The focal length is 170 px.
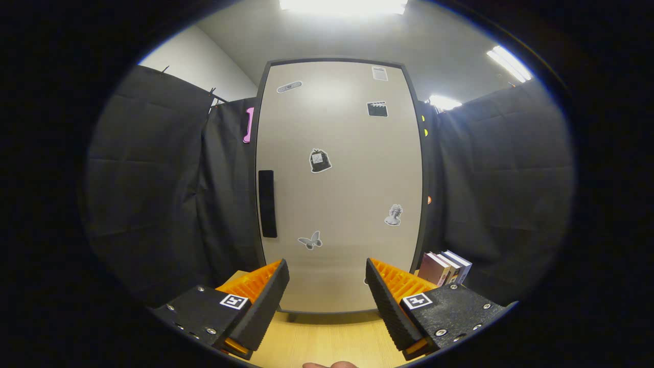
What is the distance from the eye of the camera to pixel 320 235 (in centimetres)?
32.6

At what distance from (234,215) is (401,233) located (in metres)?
1.08

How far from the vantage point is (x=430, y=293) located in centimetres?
6.4

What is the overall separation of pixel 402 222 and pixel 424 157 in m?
0.17

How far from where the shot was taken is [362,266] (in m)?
0.33

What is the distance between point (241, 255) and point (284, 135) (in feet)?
3.65

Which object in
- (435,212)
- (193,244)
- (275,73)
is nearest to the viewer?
(275,73)

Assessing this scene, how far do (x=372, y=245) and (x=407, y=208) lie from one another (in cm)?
11.6

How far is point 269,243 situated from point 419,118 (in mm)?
463

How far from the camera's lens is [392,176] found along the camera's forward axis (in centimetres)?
32.4

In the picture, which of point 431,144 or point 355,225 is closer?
point 355,225

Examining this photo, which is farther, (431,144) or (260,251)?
(431,144)

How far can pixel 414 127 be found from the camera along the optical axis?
318 mm

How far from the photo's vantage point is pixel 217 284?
84.3 cm

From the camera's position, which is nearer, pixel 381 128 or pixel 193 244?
pixel 381 128

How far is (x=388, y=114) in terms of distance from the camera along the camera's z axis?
0.32m

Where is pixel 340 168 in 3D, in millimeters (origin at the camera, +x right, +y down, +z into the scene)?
(17, -49, 320)

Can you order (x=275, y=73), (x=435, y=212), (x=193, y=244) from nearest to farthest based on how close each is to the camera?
(x=275, y=73), (x=193, y=244), (x=435, y=212)

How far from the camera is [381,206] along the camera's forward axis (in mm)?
328

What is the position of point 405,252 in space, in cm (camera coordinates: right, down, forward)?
(17.0, 16.2, 33.5)

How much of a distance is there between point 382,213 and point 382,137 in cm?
18.0

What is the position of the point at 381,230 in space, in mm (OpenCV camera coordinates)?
(103, 95, 330)

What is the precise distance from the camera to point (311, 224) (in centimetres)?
32.4
